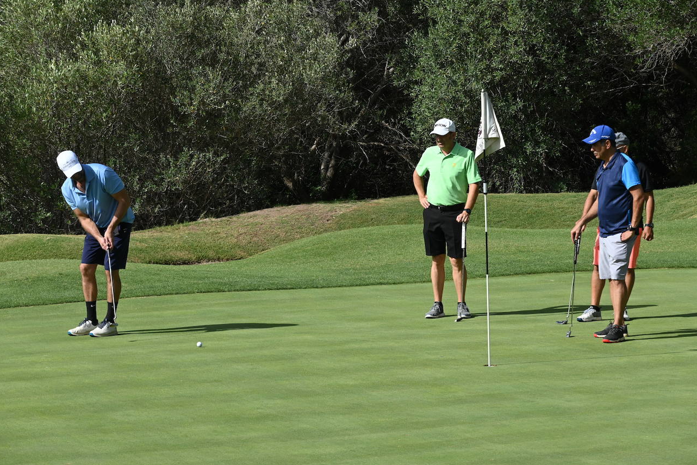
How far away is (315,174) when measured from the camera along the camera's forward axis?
262 ft

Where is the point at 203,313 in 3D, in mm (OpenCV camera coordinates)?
(-1749, 978, 22751)

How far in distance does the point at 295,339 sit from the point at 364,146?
59.1 meters

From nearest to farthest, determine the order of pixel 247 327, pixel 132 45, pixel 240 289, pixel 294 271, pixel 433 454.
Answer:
1. pixel 433 454
2. pixel 247 327
3. pixel 240 289
4. pixel 294 271
5. pixel 132 45

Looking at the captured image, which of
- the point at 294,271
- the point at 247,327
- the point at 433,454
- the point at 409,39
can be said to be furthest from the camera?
the point at 409,39

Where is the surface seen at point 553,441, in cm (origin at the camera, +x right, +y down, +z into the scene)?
(112, 114, 1027)

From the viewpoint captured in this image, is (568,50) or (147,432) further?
(568,50)

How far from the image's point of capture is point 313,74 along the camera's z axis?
216ft

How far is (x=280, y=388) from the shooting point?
13506mm

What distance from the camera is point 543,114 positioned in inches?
2721

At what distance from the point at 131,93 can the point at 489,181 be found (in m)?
19.1

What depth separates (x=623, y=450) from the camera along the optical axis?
32.1 ft

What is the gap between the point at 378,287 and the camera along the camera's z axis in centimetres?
2829

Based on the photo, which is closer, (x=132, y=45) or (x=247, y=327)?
(x=247, y=327)

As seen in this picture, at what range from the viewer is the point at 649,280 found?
27972mm

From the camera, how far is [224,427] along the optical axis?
443 inches

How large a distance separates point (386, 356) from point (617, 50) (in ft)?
182

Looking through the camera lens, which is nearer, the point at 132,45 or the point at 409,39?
the point at 132,45

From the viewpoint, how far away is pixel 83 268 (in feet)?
67.7

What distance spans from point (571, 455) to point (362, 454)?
110cm

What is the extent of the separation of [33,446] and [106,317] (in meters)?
9.22

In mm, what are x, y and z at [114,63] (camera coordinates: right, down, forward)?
(-7367, -5317, 59502)

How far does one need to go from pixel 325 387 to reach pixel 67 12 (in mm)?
51561
